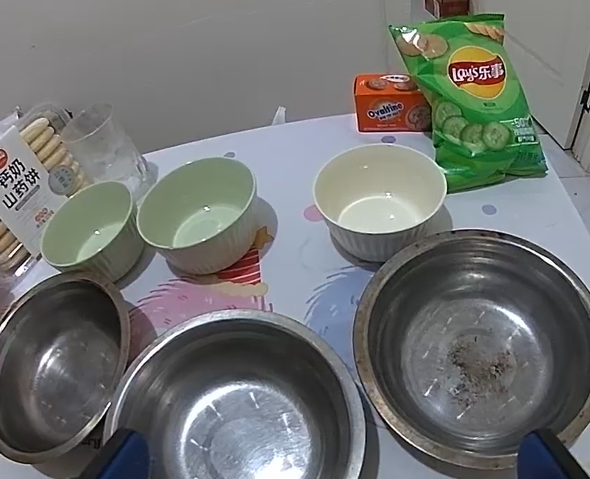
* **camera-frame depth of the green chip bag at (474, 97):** 39 centimeters
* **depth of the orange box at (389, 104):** 47 centimeters
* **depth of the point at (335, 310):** 36 centimeters
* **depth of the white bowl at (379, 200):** 43 centimeters
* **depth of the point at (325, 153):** 49 centimeters
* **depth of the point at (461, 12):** 229 centimeters
